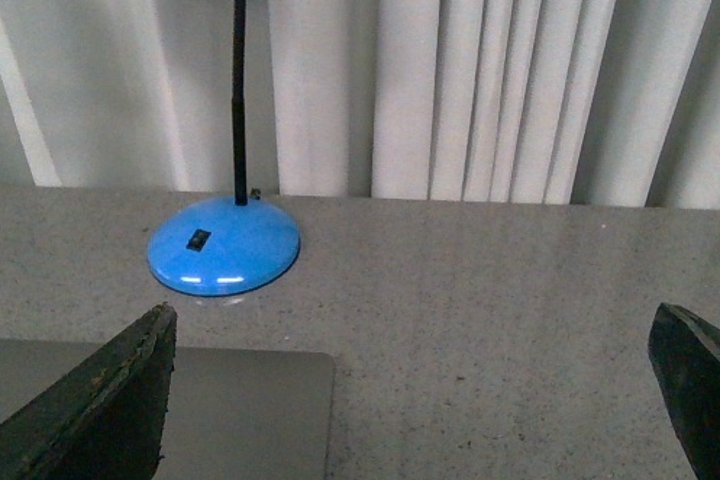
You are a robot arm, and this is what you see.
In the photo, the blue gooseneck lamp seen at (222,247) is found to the left of the gripper.
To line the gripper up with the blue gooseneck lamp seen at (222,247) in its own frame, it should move 5.1 inches left and 9.0 inches down.
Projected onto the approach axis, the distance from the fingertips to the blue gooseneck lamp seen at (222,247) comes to 13.5 inches.
